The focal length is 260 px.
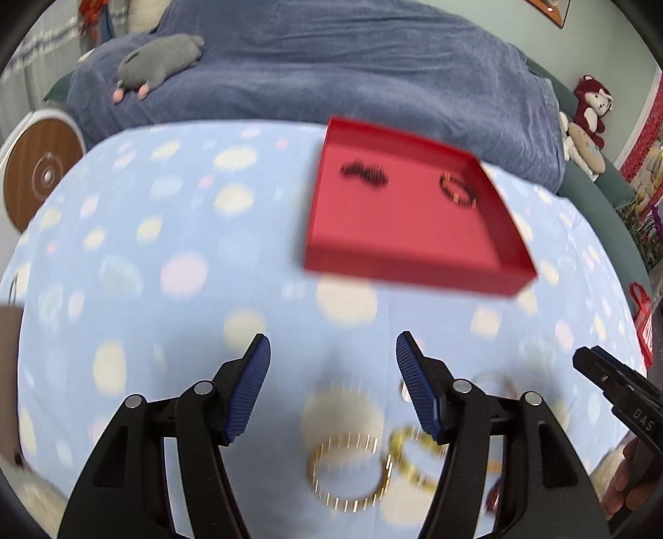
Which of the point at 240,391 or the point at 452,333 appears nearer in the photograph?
the point at 240,391

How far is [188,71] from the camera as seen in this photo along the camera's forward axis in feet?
2.32

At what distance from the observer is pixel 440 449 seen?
6.06 inches

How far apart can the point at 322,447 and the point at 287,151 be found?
356 millimetres

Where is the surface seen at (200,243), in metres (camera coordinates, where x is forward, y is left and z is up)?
(0.230, 0.129, 0.025)

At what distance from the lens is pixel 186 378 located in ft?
0.52

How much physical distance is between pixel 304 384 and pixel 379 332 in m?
0.07

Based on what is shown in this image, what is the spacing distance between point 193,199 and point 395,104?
75.5cm

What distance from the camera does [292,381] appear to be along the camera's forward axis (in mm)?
175

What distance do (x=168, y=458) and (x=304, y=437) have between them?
4.23 inches

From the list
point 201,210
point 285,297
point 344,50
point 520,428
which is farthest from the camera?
point 344,50

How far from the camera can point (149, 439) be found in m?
0.05

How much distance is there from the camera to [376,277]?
223 millimetres

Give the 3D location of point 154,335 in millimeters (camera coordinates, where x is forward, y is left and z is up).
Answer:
(172, 147, -55)

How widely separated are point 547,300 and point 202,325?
0.41 metres

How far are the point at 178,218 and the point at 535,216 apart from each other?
0.58m

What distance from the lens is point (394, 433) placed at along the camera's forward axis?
161 millimetres

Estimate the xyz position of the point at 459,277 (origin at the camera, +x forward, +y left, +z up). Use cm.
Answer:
(21.3, -11.6, -0.8)

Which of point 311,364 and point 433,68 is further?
point 433,68

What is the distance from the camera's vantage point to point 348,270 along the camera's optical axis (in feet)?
0.71

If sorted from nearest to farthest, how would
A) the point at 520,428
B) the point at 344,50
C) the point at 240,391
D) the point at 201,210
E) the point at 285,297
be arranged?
the point at 520,428 < the point at 240,391 < the point at 285,297 < the point at 201,210 < the point at 344,50

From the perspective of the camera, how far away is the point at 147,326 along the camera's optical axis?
0.17m

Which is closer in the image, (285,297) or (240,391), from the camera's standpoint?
(240,391)
